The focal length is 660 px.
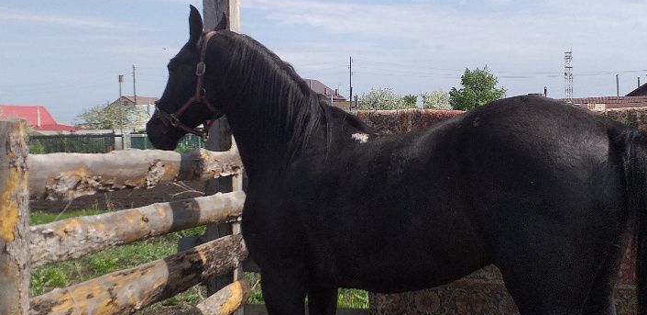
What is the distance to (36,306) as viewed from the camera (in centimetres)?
266

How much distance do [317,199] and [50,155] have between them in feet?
4.33

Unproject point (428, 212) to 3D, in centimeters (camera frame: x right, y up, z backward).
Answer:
(50, -26, -310)

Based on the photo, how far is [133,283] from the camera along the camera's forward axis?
334 cm

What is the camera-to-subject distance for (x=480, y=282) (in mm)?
4412

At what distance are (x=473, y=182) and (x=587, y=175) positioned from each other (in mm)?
501

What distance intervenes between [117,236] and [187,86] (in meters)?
1.10

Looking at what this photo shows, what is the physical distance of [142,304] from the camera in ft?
11.2

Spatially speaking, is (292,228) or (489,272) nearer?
(292,228)

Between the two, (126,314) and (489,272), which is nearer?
(126,314)

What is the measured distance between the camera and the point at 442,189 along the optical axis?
3082 mm

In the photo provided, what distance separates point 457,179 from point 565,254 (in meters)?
0.59

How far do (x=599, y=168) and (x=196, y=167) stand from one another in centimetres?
233

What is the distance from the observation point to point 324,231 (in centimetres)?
343

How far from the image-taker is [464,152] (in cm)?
306

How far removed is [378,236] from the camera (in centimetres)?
324

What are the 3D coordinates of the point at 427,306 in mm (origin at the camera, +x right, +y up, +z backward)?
(722, -1027, -4525)

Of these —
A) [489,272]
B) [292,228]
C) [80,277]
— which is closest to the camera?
[292,228]

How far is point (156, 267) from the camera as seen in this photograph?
3.61 m

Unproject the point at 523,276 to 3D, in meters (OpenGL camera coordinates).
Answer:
(0.89, -0.53, -2.88)

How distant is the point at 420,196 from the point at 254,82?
129cm

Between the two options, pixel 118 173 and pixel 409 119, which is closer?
pixel 118 173

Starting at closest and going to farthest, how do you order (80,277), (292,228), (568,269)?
(568,269), (292,228), (80,277)
